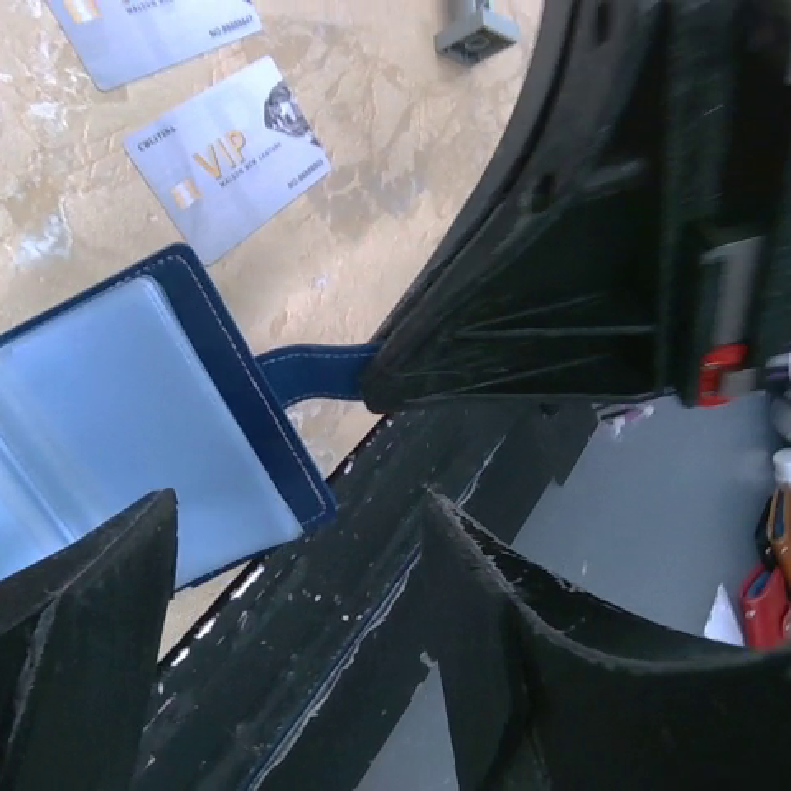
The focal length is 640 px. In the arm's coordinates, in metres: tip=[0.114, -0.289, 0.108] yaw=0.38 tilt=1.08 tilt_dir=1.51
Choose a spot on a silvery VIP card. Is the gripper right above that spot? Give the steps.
Silvery VIP card: pixel (231, 155)
Going straight down, the gripper lands at: (208, 497)
Error right in the picture ~ 0.038 m
Error up in the picture ~ 0.130 m
Picture right, in the arm's axes = (cos(yaw), sin(yaw)) = (cos(0.38), sin(0.38)) = (0.929, 0.371)
Picture up, in the arm's axes = (-sin(yaw), cos(yaw)) = (-0.371, 0.929)
Move = error right * picture right + error up * picture up = 0.038 * (0.929, 0.371) + 0.130 * (-0.371, 0.929) = (-0.013, 0.135) m
New position = tip + move = (0.114, -0.289) + (-0.013, 0.135) = (0.101, -0.154) m
Distance to move = sqrt((-0.013)**2 + 0.135**2) = 0.136 m
Lined up (within 0.02 m)? 0.136 >= 0.02, so no
